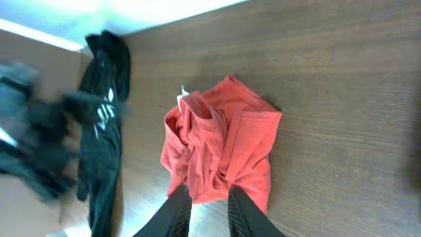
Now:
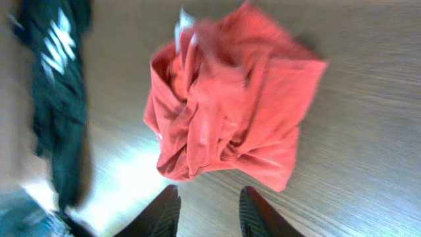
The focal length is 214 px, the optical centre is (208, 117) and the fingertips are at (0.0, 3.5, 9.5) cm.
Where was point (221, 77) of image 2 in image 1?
[203, 126]
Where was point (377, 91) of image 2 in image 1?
[319, 130]
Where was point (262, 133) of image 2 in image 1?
[239, 164]
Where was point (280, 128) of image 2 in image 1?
[251, 160]
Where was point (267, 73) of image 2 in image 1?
[240, 122]
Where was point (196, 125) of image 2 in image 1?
[193, 161]
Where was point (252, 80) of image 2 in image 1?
[230, 127]
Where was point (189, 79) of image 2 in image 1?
[186, 129]
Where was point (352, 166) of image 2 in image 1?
[312, 188]
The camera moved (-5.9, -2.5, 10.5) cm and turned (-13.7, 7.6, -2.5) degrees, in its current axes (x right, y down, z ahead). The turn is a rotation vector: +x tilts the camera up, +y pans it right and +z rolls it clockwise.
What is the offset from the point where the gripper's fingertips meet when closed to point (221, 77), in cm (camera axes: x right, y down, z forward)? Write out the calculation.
Match in image 1: (203, 126)
Lens distortion: small
Corrected for the turn = (203, 126) rotated by (13.7, -7.6, 2.5) degrees = (175, 73)
Shift in x = 175 - 221 = -46 px
Pixels from centre = 175 - 208 = -33 px
Depth = (focal length · move right - pixels from centre · move ahead) / shift = (214 · (-5.9) - (-33) · 10.5) / (-46) = (-1262.6 - (-346.5)) / (-46) = -916.1 / (-46) = 19.9 cm
Right of the camera = (x - centre x) · depth / focal length = (221 - 208) · 19.9 / 214 = 1.2 cm
Down from the camera = (y - centre y) · depth / focal length = (77 - 117) · 19.9 / 214 = -3.7 cm
From the fingertips = (right, down, depth) - fingertips = (1.2, -3.7, 19.9) - (0.0, 3.5, 9.5) = (1.2, -7.2, 10.4) cm
Between the fingers? no
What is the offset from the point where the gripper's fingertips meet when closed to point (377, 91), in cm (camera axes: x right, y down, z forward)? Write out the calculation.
Match in image 1: (319, 130)
Lens distortion: small
Corrected for the turn = (319, 130) rotated by (13.7, -7.6, 2.5) degrees = (287, 83)
Shift in x = 287 - 377 = -90 px
Pixels from centre = 287 - 208 = 79 px
Depth = (focal length · move right - pixels from centre · move ahead) / shift = (214 · (-5.9) - 79 · 10.5) / (-90) = (-1262.6 - 829.5) / (-90) = -2092.1 / (-90) = 23.2 cm
Right of the camera ≈ 18.5 cm
Down from the camera ≈ -2.9 cm
From the fingertips = (right, down, depth) - fingertips = (18.5, -2.9, 23.2) - (0.0, 3.5, 9.5) = (18.5, -6.4, 13.7) cm
Between the fingers? no
